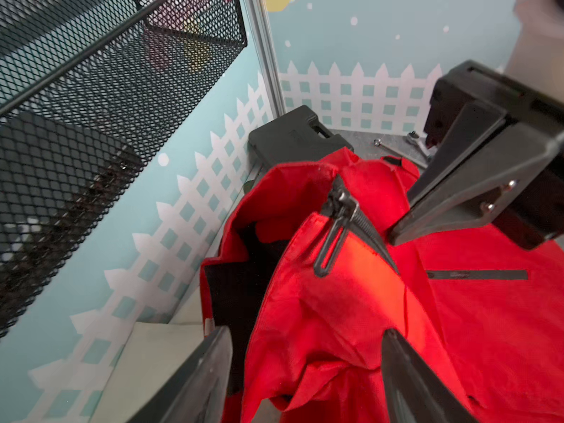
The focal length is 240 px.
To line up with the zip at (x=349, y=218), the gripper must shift right.
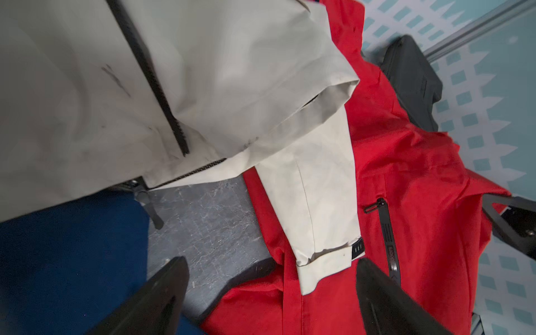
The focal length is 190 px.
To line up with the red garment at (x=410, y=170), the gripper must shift right.
